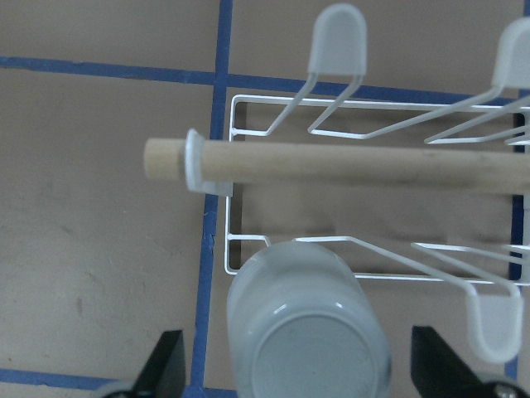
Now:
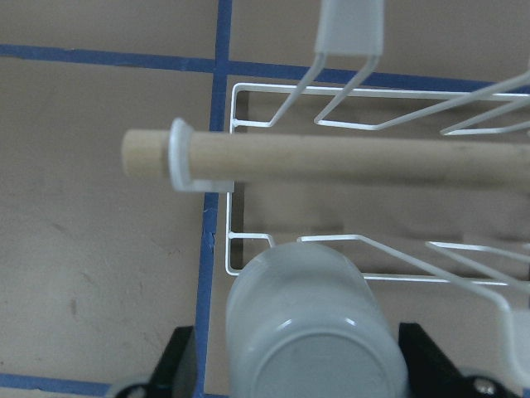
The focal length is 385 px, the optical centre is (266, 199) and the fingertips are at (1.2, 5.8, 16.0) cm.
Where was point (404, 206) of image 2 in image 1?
[391, 210]
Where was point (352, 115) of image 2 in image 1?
[343, 125]
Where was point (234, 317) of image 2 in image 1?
[235, 306]
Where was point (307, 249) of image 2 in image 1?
[301, 246]
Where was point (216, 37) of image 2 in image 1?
[216, 52]
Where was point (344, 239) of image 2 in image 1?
[335, 240]
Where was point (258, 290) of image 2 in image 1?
[257, 282]
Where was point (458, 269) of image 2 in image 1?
[443, 268]
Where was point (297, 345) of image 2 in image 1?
[292, 326]
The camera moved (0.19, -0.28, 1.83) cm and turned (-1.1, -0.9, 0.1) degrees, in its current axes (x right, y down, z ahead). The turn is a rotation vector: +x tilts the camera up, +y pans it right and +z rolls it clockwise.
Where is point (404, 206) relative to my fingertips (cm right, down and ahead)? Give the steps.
Match in image 1: (391, 210)
Lens distortion: small
Without the rotation = (391, 210) rotated by (1.1, 0.9, -0.1) degrees = (398, 202)
Shift in x = 398 − 404 = -6 px, too small to triangulate
Depth ≈ 27.5 cm
Right of the camera = (x − centre x) × depth ÷ focal length = (404 − 266) × 27.5 ÷ 385 = 9.9 cm
Down from the camera = (y − centre y) × depth ÷ focal length = (206 − 199) × 27.5 ÷ 385 = 0.5 cm
From the fingertips = (right, down, depth) − fingertips = (9.9, 0.5, 27.5) − (1.2, 5.8, 16.0) = (8.7, -5.3, 11.5) cm
Would closing now pinch that exact spot? no
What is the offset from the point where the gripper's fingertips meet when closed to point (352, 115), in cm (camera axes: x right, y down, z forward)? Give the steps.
Match in image 1: (343, 125)
Lens distortion: small
Without the rotation = (343, 125) rotated by (1.1, 0.9, -0.1) degrees = (349, 117)
Shift in x = 349 − 352 = -3 px, too small to triangulate
Depth ≈ 27.6 cm
Right of the camera = (x − centre x) × depth ÷ focal length = (352 − 266) × 27.6 ÷ 385 = 6.2 cm
Down from the camera = (y − centre y) × depth ÷ focal length = (115 − 199) × 27.6 ÷ 385 = -6.0 cm
From the fingertips = (right, down, depth) − fingertips = (6.2, -6.0, 27.6) − (1.2, 5.8, 16.0) = (5.0, -11.8, 11.6) cm
Would closing now pinch that exact spot? no
